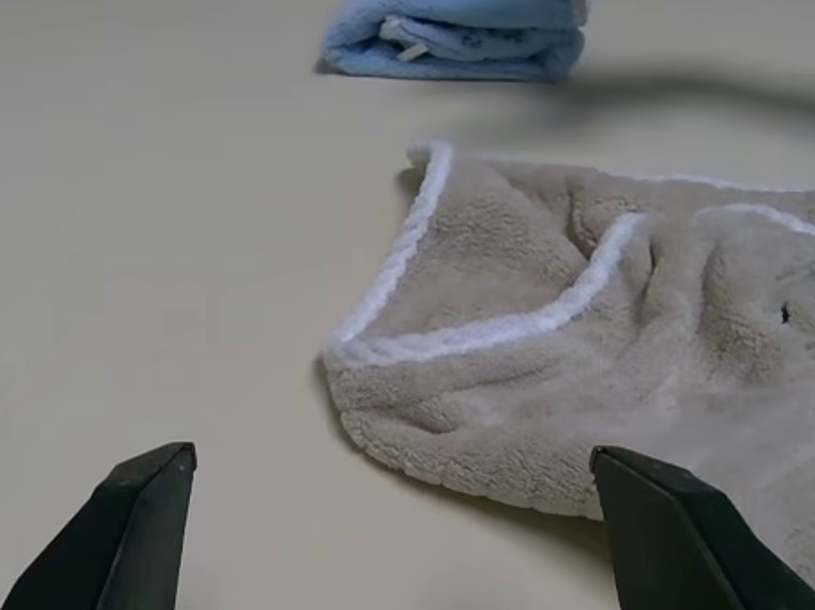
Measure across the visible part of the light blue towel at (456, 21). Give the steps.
True span: about 15.8 cm
Opposite edges: (334, 21), (584, 21)
Span in the image = 584 - 334 = 250 px
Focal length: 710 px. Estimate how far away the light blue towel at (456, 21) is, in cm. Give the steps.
Distance = focal length * true span / span in the image = 710 * 15.8 / 250 = 44.9 cm
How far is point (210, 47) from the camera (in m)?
0.549
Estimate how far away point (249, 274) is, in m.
0.314
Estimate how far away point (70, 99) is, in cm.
48.3
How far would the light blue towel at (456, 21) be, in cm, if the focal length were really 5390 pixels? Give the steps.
Distance = focal length * true span / span in the image = 5390 * 15.8 / 250 = 340.6 cm
